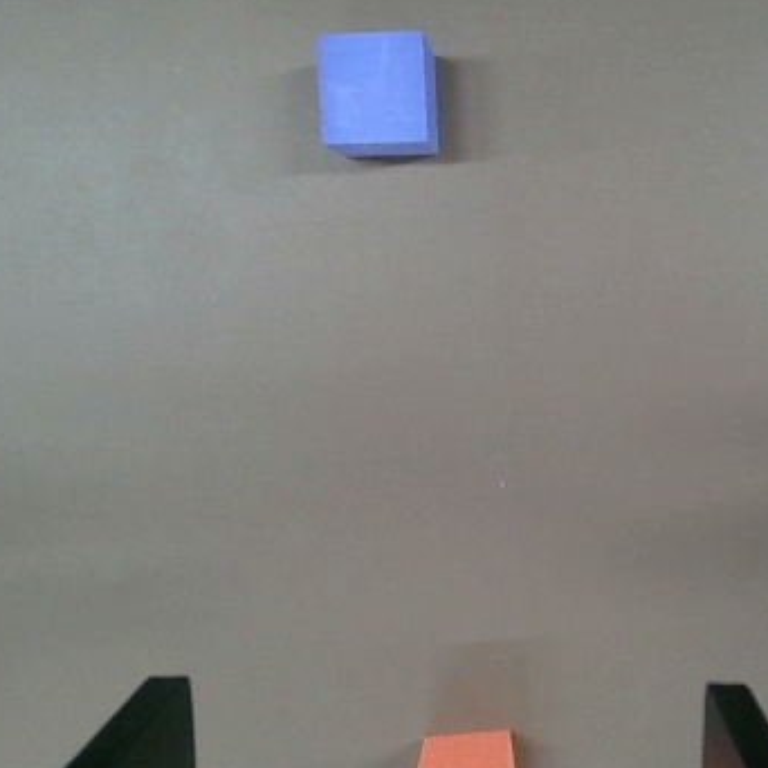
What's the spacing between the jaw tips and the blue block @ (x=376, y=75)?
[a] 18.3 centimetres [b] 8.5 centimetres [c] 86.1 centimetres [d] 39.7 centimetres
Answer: d
